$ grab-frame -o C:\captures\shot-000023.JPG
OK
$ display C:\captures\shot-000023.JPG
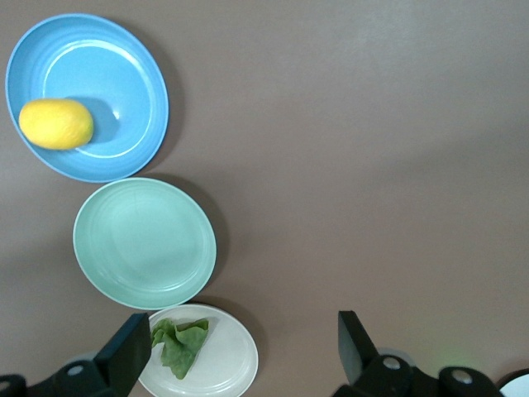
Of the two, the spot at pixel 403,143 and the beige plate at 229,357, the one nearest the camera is the spot at pixel 403,143.
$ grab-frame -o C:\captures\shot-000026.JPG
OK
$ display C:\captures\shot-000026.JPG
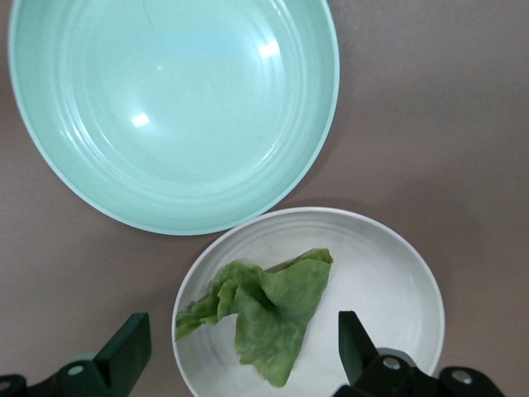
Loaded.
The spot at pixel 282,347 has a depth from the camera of 23cm.
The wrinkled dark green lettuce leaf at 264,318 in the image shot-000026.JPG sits 23cm from the camera.
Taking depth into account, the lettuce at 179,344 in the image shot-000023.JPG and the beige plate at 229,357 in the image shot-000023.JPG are 8cm apart.
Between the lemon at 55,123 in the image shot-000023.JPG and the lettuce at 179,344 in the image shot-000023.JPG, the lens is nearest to the lemon.
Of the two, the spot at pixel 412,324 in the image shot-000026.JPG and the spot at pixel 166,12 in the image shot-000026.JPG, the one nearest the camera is the spot at pixel 166,12 in the image shot-000026.JPG.
